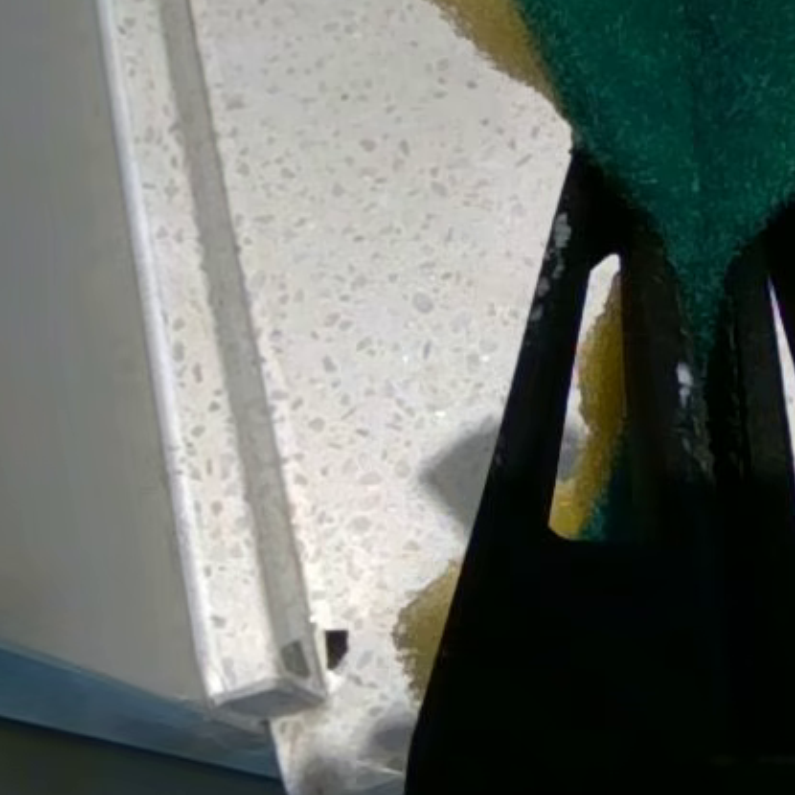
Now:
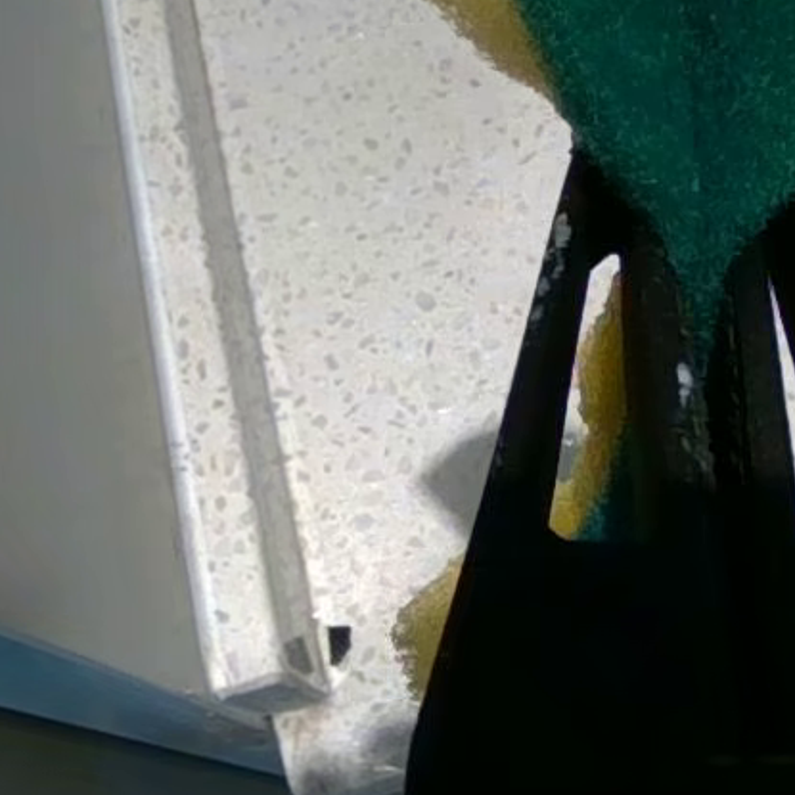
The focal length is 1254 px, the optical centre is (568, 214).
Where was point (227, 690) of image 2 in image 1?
[223, 695]
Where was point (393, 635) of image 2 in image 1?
[394, 635]
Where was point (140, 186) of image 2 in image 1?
[136, 188]
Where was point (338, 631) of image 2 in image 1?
[335, 634]
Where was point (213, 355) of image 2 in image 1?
[209, 358]
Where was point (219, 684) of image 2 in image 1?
[215, 690]
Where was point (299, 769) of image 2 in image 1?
[296, 773]
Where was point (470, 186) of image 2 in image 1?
[467, 188]
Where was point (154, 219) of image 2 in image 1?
[150, 221]
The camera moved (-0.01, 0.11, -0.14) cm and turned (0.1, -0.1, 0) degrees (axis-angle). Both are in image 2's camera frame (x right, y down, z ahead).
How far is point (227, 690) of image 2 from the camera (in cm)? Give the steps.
In image 1: (223, 695)
Lens distortion: small
With the camera's turn undone = (223, 695) rotated by (-0.1, 0.1, 0) degrees = (225, 697)
Shift in y = 697 - 690 = 7 px, too small to triangulate
Estimated depth ≈ 25.1 cm
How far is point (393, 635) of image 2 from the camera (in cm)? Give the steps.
In image 1: (394, 635)
Lens distortion: small
With the camera's turn undone = (394, 635) rotated by (-0.1, 0.1, 0) degrees = (396, 637)
Shift in x = 396 - 393 = 3 px, too small to triangulate
Estimated depth ≈ 27.3 cm
